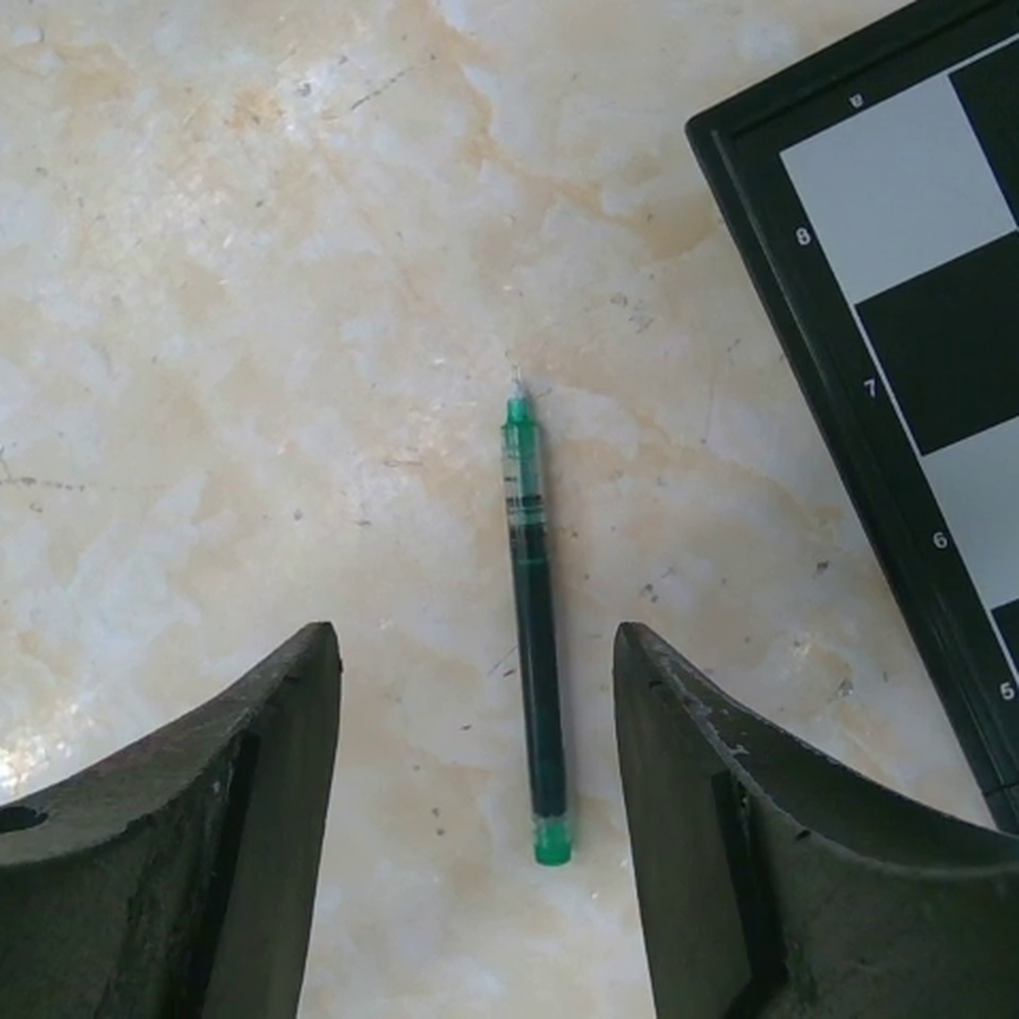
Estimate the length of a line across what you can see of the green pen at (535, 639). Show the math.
True size: about 12.3 cm
Edge pixels: (515, 374), (553, 865)
Size in the image = sqrt((553 - 515)^2 + (865 - 374)^2) = 492 px
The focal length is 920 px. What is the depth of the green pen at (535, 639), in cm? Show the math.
Depth = focal length * true size / size in the image = 920 * 12.3 / 492 = 23.0 cm
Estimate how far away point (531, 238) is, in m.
0.225
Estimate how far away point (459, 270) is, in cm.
22.9
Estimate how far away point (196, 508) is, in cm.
24.8
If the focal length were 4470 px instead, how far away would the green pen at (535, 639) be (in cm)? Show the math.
Depth = focal length * true size / size in the image = 4470 * 12.3 / 492 = 111.8 cm
